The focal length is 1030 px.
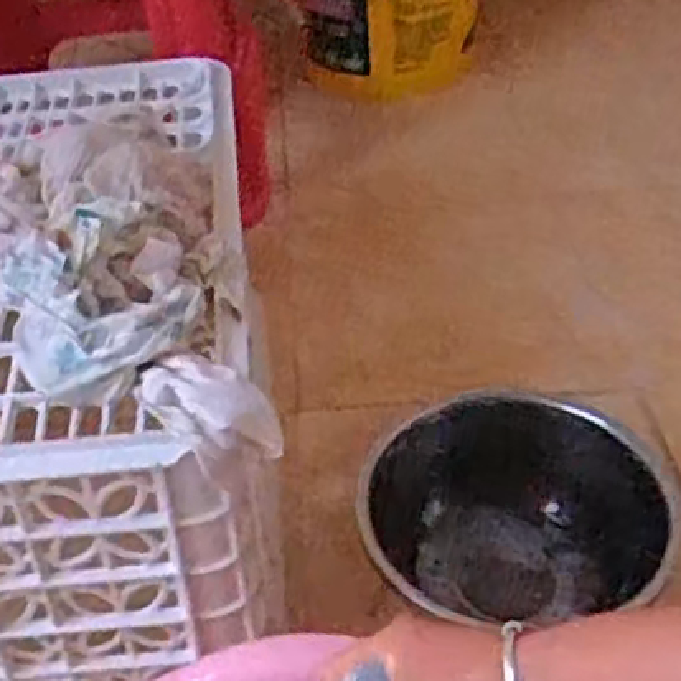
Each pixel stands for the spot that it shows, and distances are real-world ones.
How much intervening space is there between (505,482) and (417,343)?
21.8cm

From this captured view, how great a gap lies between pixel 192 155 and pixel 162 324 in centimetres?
24.9

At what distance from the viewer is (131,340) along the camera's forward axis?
1.812 ft

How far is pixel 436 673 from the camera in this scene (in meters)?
0.439

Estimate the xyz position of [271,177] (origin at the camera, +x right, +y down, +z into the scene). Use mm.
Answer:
(-85, -197, 1225)

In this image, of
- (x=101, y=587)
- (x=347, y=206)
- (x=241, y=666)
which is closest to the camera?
(x=241, y=666)

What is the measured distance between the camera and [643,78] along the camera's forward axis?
4.651 feet

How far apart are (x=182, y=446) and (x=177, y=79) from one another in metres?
0.466

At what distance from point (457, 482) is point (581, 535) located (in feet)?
0.321

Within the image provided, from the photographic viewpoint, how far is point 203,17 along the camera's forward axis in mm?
1303

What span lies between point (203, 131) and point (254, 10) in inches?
22.16

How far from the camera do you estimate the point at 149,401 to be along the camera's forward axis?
548mm

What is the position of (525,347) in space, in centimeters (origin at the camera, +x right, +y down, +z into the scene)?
(17.3, 0.5, 99.6)

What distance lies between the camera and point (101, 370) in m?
0.549

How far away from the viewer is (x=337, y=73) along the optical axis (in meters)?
1.379

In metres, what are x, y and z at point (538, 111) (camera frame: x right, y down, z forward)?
(0.270, -0.318, 1.428)

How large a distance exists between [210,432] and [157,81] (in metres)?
0.465

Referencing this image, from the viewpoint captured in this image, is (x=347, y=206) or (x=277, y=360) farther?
(x=347, y=206)

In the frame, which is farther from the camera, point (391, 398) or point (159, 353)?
point (391, 398)

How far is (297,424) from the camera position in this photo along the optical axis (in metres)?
0.907

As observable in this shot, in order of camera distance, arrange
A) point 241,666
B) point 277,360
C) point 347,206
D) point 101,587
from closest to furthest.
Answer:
point 241,666
point 101,587
point 277,360
point 347,206

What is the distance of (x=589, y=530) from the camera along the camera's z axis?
0.796m

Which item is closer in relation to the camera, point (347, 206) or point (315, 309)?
point (315, 309)
